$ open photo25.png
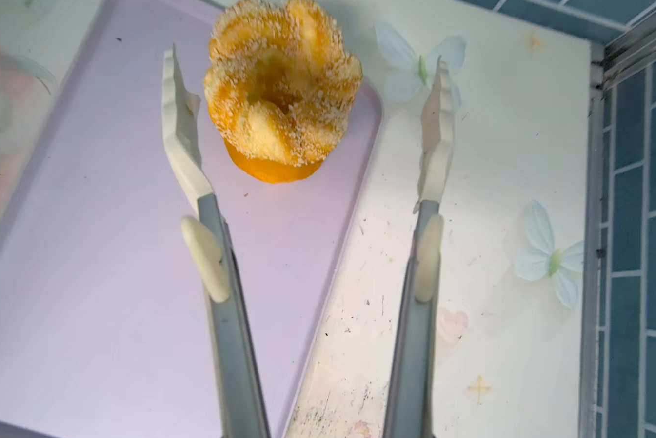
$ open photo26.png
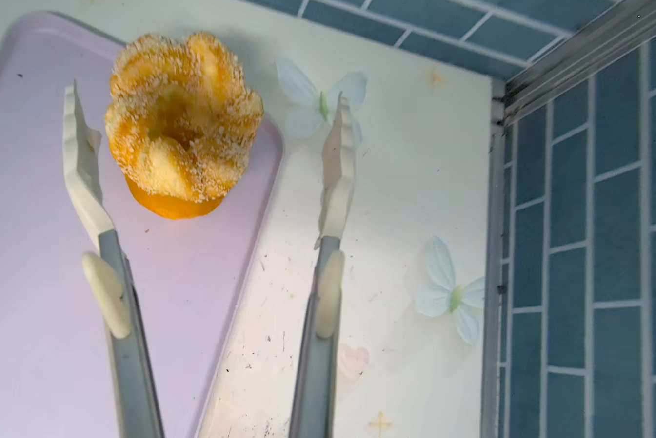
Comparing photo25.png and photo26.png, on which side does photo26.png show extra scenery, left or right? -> right
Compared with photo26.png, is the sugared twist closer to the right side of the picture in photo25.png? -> yes
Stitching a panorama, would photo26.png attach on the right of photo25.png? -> yes
